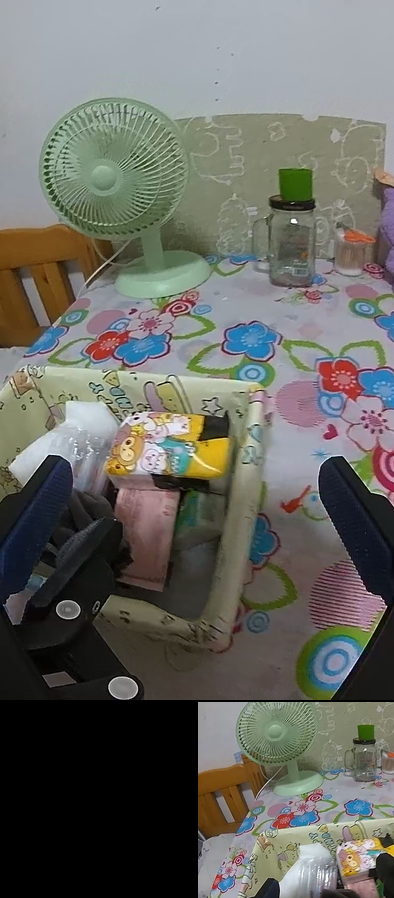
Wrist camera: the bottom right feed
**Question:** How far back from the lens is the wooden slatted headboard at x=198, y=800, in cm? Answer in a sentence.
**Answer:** Judging by eye, the wooden slatted headboard at x=198, y=800 is 78.3 cm from the camera.

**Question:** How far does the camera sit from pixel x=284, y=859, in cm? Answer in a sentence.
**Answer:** The distance between the camera and pixel x=284, y=859 comes out to 24.2 cm.

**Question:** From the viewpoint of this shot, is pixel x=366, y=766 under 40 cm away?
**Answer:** no

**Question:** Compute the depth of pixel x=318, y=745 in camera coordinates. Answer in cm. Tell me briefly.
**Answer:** The z-distance from the camera to pixel x=318, y=745 is 63.1 cm.

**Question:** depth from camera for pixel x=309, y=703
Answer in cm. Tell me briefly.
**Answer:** The image puts pixel x=309, y=703 at a depth of 38.4 cm.

